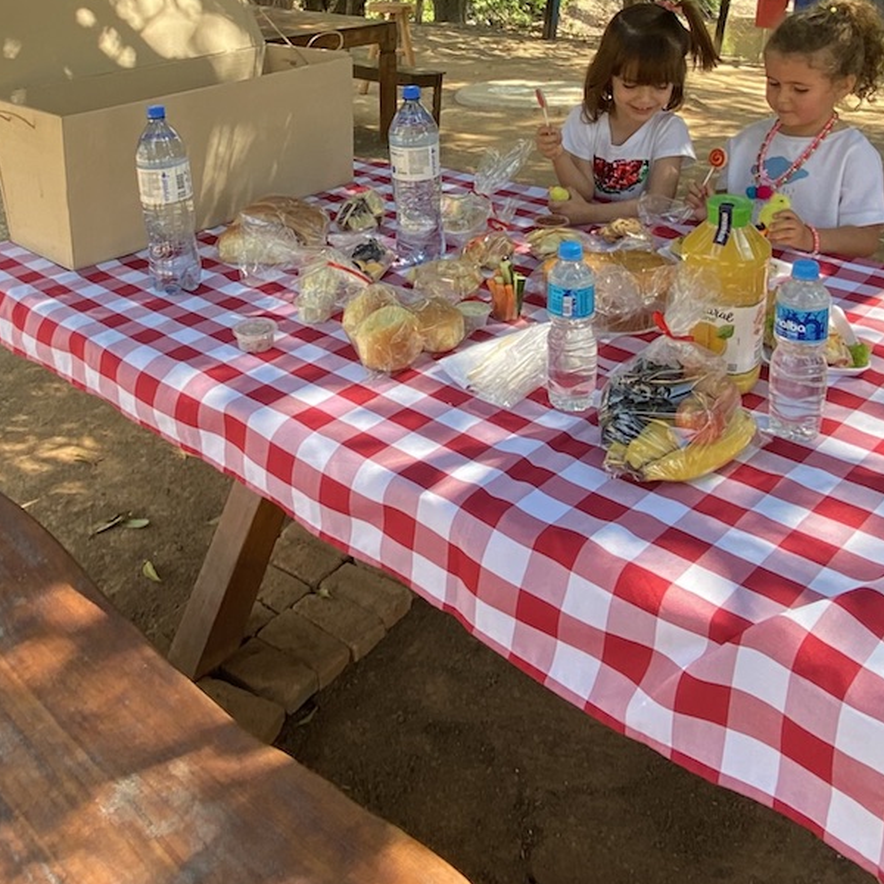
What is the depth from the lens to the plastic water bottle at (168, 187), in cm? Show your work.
Opposite edges: (155, 105), (178, 291)
Real size parallel to the image plane: about 37.3 cm
Size in pixels = sqrt((178 - 155)^2 + (291 - 105)^2) = 187 px
Focal length: about 1050 px
Depth = focal length * real size / size in pixels = 1050 * 37.3 / 187 = 209.4 cm
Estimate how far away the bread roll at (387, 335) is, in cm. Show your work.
Opposite edges: (353, 339), (423, 340)
Real size parallel to the image plane: about 11.5 cm
Size in pixels = sqrt((423 - 353)^2 + (340 - 339)^2) = 70 px
Depth = focal length * real size / size in pixels = 1050 * 11.5 / 70 = 172.5 cm
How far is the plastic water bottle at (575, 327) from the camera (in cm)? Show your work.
Opposite edges: (572, 240), (571, 413)
Real size parallel to the image plane: about 25.5 cm
Size in pixels = sqrt((572 - 571)^2 + (413 - 240)^2) = 173 px
Depth = focal length * real size / size in pixels = 1050 * 25.5 / 173 = 154.8 cm
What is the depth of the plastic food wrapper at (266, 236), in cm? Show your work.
Opposite edges: (217, 246), (328, 224)
Real size parallel to the image plane: about 24.0 cm
Size in pixels = sqrt((328 - 217)^2 + (246 - 224)^2) = 113 px
Depth = focal length * real size / size in pixels = 1050 * 24.0 / 113 = 223.0 cm
